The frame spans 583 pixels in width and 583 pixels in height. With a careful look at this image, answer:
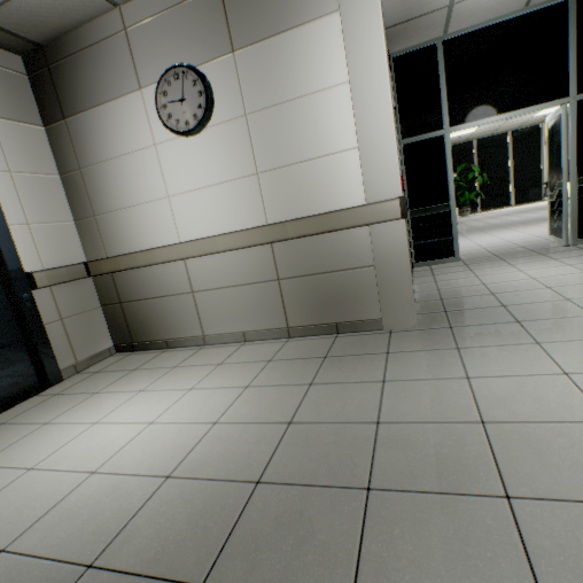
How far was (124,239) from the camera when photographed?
13.3 ft

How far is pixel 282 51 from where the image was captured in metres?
3.19

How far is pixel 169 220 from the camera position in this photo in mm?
3848

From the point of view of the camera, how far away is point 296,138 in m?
3.30

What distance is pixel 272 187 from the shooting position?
346cm

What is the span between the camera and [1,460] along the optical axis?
7.44ft

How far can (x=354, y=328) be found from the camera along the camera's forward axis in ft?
11.5

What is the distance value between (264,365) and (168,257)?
1.66 m

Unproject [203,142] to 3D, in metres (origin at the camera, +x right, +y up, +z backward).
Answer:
(-0.83, 1.39, -3.56)

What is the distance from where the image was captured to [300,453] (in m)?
1.78

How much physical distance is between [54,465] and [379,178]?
310 cm

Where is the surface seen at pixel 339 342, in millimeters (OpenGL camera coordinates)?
(428, -474, -3316)

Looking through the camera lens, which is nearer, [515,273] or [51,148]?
[51,148]

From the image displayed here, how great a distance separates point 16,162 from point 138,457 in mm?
3332

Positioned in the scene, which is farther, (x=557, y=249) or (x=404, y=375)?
(x=557, y=249)

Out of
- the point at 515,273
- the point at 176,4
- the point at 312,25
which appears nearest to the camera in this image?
the point at 312,25

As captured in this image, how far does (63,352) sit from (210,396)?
2.16 m

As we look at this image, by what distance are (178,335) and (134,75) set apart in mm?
2614

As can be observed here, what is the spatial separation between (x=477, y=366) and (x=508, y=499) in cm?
117

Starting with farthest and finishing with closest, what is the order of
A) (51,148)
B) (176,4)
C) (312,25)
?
(51,148)
(176,4)
(312,25)

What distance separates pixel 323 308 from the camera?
357 cm

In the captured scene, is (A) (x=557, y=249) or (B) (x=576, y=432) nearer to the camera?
(B) (x=576, y=432)

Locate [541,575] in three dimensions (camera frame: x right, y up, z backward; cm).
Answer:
(71, -82, -101)
